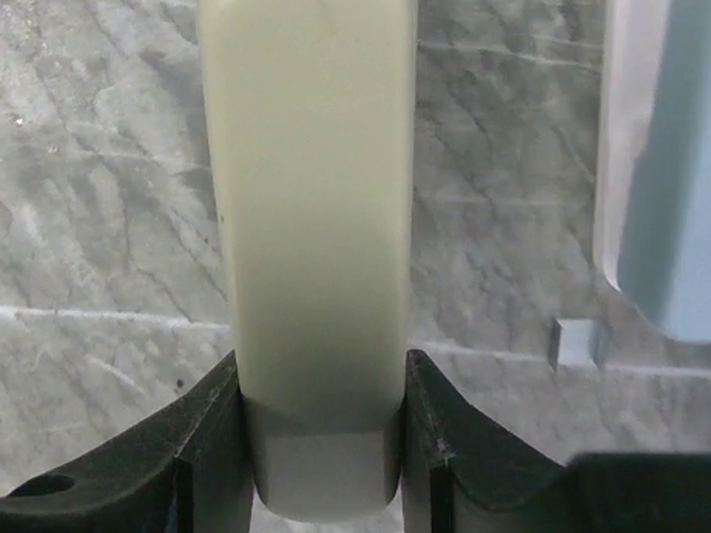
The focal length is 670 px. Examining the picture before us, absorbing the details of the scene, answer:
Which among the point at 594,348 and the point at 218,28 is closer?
the point at 218,28

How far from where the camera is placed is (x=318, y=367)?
110 mm

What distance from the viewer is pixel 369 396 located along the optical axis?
11.3 cm

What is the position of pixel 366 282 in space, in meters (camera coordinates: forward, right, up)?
(0.101, 0.002, -0.002)

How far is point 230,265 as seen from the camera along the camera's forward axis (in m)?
0.100

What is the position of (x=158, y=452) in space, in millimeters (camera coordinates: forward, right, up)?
(87, -26, -24)

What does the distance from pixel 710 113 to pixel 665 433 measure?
109 millimetres

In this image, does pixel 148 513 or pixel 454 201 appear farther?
pixel 454 201

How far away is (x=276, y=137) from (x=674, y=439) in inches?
6.20

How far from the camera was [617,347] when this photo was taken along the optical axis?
0.178 meters

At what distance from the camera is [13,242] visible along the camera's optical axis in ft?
0.531

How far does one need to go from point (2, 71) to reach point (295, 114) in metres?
0.096

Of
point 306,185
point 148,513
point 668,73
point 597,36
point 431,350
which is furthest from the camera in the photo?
point 431,350

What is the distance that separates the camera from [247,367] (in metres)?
0.110

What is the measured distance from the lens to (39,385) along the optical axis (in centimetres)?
17.5

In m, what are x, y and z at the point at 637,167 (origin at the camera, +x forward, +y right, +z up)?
(0.137, 0.058, 0.020)

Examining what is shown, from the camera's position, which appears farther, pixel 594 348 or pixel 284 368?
pixel 594 348

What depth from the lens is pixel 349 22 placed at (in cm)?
8.2

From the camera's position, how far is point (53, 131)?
0.153 metres

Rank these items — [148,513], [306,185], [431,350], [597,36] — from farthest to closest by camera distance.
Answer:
[431,350] > [597,36] > [306,185] > [148,513]

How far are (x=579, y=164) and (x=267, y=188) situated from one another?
0.096 metres

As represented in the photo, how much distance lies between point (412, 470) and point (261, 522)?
92 millimetres

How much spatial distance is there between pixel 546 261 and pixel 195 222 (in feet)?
0.288
